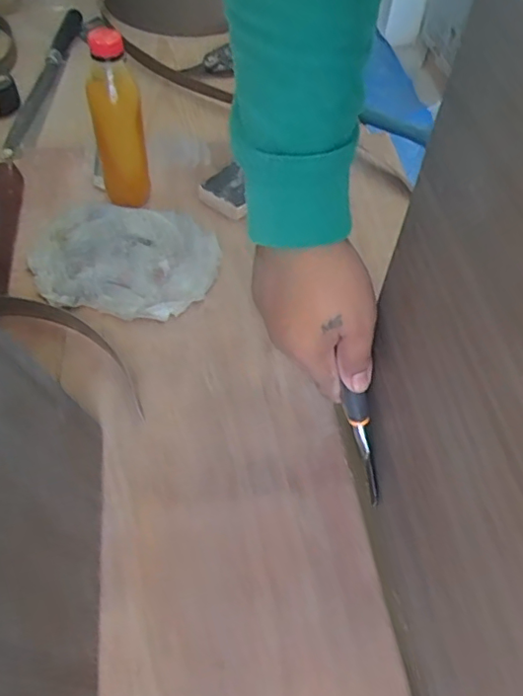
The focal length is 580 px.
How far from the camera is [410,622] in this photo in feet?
1.261

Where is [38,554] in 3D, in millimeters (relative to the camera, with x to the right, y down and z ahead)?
(-130, 121, 342)

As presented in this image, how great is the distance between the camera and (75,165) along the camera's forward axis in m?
0.697

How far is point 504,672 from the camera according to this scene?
26.7 centimetres

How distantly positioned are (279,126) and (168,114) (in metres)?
0.567

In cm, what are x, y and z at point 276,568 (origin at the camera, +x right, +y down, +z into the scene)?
(1.1, 15.8, 42.1)

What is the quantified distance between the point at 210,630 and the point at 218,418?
0.545 ft

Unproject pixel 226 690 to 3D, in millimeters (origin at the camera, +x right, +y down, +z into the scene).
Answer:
(-23, 222, 380)

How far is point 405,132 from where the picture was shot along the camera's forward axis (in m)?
0.754

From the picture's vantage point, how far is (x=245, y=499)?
457 millimetres

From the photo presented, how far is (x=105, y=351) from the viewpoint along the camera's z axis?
20.63 inches

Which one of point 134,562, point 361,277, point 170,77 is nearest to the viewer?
point 361,277

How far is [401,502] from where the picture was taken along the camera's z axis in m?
0.378

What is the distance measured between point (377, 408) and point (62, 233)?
15.32 inches

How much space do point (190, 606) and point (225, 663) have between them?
4.3 cm

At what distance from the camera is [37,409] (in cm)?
38.7

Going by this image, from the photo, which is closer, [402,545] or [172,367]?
[402,545]

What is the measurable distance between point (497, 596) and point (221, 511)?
227 mm

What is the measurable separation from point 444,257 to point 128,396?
0.305 metres

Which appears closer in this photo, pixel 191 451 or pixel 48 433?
pixel 48 433

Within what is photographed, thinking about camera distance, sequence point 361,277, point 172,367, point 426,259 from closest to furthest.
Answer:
1. point 426,259
2. point 361,277
3. point 172,367

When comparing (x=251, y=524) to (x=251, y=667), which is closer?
(x=251, y=667)

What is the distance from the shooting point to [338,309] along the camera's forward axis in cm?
36.9
